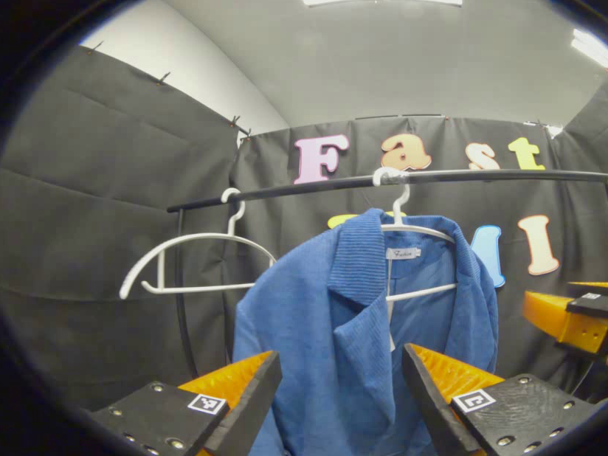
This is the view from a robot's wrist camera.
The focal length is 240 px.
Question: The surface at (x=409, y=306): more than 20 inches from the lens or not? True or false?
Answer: false

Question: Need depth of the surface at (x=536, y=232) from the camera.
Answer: ~25.6 inches

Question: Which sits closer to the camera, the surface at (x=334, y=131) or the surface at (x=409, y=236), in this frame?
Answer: the surface at (x=409, y=236)

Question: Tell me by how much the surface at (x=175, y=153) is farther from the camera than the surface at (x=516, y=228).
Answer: ~9.0 inches

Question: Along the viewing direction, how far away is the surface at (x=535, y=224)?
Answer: ~26.1 inches

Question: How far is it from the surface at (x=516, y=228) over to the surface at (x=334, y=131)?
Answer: ~42.7 inches

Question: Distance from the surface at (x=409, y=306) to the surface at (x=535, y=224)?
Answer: ~37.2 inches

